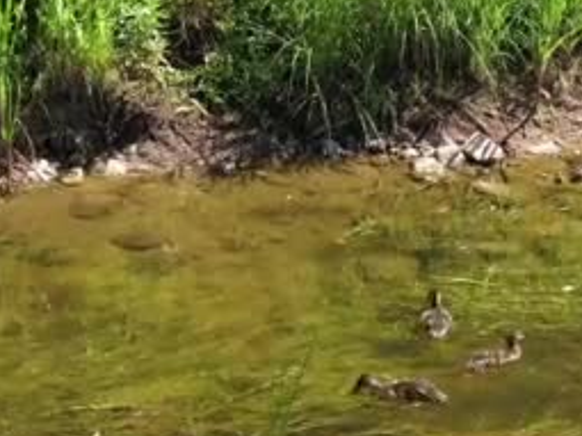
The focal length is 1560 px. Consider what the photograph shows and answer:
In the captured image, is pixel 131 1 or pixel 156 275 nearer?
pixel 156 275

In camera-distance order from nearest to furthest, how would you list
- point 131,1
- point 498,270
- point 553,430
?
point 553,430
point 498,270
point 131,1

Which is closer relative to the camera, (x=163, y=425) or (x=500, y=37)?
(x=163, y=425)

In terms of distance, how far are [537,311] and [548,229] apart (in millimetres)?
1047

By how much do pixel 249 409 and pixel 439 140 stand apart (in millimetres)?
3080

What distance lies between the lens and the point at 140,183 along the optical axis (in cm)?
765

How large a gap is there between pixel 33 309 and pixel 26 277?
38 cm

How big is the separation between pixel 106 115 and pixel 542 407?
11.3ft

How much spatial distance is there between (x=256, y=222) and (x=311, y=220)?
251mm

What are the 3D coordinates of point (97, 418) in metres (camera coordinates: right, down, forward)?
(-0.65, 0.67, 5.19)

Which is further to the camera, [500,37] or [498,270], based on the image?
[500,37]

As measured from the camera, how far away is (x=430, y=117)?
805cm

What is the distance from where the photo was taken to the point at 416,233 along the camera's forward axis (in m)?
6.98

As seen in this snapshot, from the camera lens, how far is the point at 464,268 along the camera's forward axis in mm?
6515

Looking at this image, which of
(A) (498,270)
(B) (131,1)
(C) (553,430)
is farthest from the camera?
(B) (131,1)

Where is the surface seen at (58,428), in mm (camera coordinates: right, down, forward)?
(-766, 691, 5135)

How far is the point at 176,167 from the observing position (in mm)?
7803

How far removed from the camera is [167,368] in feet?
18.3

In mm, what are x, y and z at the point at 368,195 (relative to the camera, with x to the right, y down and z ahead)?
(371, -109, 7454)

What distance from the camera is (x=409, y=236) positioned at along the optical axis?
6949 millimetres

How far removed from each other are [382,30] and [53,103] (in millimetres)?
1705

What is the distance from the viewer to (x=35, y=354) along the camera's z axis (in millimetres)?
5770

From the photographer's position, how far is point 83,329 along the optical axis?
6002 mm
